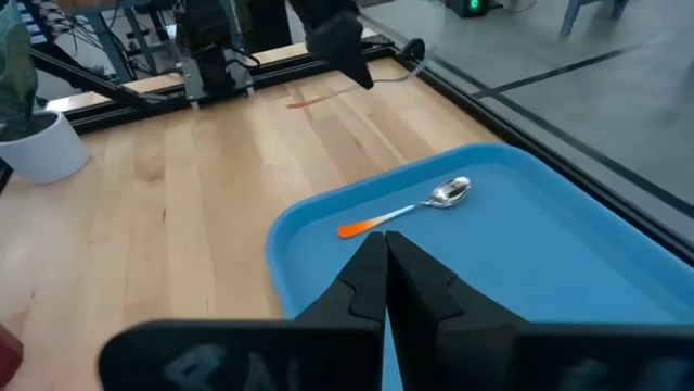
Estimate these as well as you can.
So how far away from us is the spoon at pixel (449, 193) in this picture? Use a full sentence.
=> The spoon at pixel (449, 193) has a depth from the camera of 42.4 centimeters.
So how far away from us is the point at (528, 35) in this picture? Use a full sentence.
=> The point at (528, 35) has a depth from the camera of 310.3 centimeters.
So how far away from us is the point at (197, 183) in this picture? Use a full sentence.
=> The point at (197, 183) has a depth from the camera of 50.4 centimeters.
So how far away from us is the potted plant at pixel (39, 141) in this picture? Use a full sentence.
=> The potted plant at pixel (39, 141) has a depth from the camera of 49.8 centimeters.
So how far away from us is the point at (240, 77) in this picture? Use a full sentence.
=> The point at (240, 77) has a depth from the camera of 68.9 centimeters.
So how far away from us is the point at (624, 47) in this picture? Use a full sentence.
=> The point at (624, 47) has a depth from the camera of 279.8 centimeters.
